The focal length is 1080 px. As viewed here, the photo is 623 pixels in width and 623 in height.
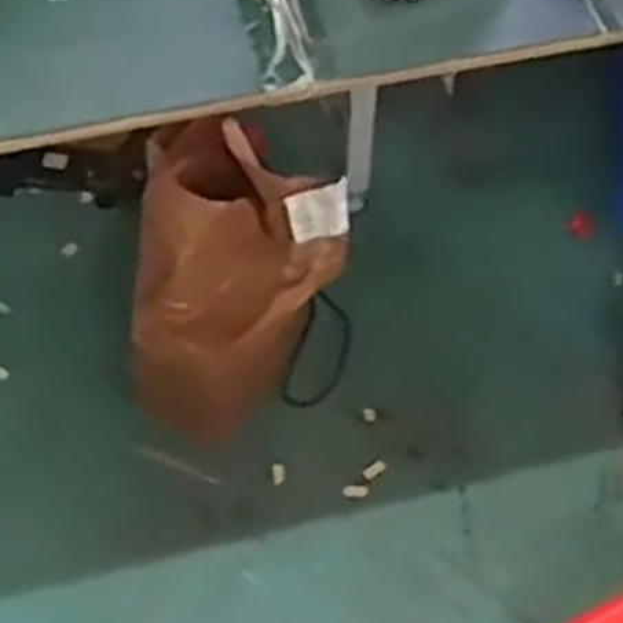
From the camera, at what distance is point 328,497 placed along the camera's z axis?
1.630m

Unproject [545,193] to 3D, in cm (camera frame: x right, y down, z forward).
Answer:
(40.7, -20.5, 190.6)

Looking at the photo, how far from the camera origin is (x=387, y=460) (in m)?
1.669

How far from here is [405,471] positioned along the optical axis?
1656 mm

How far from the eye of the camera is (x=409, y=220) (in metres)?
1.989

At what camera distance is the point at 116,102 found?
1.063m

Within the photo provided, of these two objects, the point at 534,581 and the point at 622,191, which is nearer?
the point at 534,581

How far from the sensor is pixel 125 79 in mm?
1079

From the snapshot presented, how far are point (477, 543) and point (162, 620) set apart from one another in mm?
477

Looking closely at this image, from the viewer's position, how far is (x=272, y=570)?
1.564 meters

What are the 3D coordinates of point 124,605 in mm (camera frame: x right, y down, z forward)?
(-268, 421, 1511)

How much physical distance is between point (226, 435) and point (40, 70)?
0.702 m

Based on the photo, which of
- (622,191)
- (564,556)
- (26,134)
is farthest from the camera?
(622,191)

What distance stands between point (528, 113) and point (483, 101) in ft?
0.257

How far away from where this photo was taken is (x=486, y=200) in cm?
194.5

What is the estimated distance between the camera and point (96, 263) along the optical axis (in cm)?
191.4

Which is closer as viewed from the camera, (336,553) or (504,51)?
(504,51)

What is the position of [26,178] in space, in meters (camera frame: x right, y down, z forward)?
(-0.497, -0.232, 1.885)

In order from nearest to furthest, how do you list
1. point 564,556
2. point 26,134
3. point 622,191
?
point 26,134, point 564,556, point 622,191

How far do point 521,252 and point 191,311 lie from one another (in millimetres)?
742

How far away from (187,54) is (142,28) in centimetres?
5.6

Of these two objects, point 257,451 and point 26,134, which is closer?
point 26,134

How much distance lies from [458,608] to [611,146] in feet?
2.650
